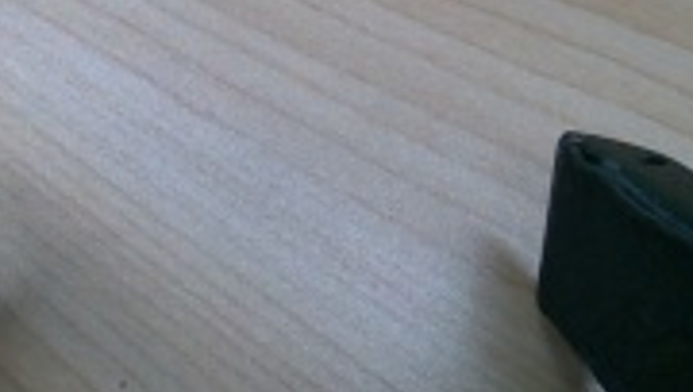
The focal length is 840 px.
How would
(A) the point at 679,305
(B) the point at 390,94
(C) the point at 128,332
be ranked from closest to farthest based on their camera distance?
1. (A) the point at 679,305
2. (C) the point at 128,332
3. (B) the point at 390,94

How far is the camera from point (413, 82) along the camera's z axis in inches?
4.92

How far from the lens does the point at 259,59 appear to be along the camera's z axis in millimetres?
123

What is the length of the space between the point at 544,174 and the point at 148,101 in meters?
0.056

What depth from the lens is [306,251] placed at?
0.111m

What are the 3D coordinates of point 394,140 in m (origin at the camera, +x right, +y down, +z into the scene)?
(0.006, -0.008, 0.120)

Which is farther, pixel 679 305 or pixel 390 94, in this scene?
pixel 390 94

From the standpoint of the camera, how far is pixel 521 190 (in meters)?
0.120

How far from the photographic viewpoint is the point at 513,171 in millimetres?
121

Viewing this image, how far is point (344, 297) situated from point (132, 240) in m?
0.028

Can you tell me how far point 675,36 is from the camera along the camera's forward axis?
0.446 ft

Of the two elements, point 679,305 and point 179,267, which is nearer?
point 679,305

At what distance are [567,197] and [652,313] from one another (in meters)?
0.015

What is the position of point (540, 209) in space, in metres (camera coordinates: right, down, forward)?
(0.025, 0.002, 0.120)

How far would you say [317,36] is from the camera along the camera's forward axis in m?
0.126

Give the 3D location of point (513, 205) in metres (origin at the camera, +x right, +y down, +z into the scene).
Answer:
(0.022, 0.001, 0.119)

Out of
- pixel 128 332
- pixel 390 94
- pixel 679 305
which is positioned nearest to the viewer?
pixel 679 305

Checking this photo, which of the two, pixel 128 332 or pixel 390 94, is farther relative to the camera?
pixel 390 94

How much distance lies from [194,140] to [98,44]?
22mm

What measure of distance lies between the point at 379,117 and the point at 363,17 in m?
0.018

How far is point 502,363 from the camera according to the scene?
109mm

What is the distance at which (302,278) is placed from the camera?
4.31 inches

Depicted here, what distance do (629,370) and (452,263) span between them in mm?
33
